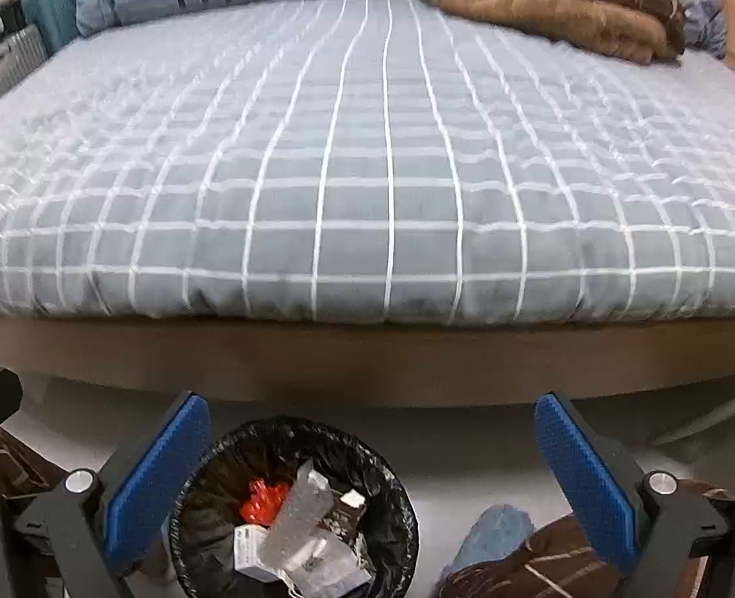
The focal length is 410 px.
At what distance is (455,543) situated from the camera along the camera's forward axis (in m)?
0.576

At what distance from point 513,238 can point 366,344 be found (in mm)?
154

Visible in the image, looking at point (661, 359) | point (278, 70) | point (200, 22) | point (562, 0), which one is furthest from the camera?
point (200, 22)

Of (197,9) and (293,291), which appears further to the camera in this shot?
(197,9)

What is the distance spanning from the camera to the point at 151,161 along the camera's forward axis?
0.327 m

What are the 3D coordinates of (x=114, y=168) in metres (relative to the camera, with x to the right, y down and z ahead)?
(-0.245, -0.122, 0.320)

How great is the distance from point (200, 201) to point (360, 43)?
0.400 metres

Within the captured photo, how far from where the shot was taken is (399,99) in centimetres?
38.8

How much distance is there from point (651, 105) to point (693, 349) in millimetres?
335

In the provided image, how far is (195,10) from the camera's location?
78.5 centimetres

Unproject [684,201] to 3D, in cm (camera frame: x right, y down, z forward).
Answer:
(29.8, -8.9, 28.8)

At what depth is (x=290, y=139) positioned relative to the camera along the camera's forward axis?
33.0 cm

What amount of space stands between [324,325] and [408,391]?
0.472ft

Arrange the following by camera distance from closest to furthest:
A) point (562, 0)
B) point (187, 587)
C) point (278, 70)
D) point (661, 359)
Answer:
1. point (187, 587)
2. point (661, 359)
3. point (278, 70)
4. point (562, 0)

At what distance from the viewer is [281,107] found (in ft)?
1.257

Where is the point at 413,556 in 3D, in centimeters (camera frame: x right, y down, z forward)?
(4.7, 27.0, 36.2)

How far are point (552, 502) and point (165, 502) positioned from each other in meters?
0.711

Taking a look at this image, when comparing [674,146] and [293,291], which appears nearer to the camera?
[293,291]

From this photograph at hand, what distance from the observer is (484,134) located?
0.337 metres

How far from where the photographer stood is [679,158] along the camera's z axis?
1.101 feet

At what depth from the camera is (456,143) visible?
12.71 inches

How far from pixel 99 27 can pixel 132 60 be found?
52.8 cm

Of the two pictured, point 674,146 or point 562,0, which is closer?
point 674,146
